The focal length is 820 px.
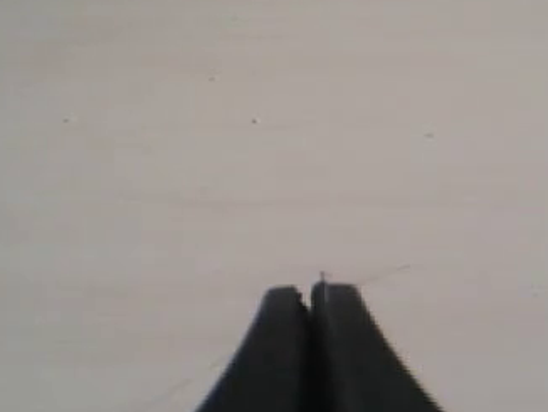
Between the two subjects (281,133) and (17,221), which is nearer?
(17,221)

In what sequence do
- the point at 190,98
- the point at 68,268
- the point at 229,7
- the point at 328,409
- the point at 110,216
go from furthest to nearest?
the point at 229,7, the point at 190,98, the point at 110,216, the point at 68,268, the point at 328,409

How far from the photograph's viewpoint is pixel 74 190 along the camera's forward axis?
462 mm

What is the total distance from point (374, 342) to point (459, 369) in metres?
0.268

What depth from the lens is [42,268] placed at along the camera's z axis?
1.364 ft

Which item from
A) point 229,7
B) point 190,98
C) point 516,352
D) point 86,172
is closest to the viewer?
point 516,352

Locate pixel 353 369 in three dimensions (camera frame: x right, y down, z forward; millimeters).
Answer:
(9, 18, 92)

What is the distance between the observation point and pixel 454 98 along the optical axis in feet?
1.692

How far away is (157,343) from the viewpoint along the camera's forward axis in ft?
1.228

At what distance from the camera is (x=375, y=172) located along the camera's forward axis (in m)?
0.460

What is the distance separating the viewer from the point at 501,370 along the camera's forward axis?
1.152 ft

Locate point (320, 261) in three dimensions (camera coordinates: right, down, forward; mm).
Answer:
(23, 27, 407)

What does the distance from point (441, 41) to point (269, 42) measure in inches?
4.81

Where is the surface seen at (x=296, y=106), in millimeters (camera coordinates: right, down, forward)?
(14, -63, 519)

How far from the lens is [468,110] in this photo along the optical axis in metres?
0.505

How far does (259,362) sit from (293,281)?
304 mm

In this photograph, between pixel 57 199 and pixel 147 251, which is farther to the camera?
pixel 57 199

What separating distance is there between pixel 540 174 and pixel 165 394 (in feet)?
0.768

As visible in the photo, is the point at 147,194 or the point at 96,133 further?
the point at 96,133

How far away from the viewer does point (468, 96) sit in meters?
0.517

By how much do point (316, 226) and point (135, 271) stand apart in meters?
0.094

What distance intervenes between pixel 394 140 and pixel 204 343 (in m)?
0.180

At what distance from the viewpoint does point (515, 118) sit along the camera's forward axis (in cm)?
49.4
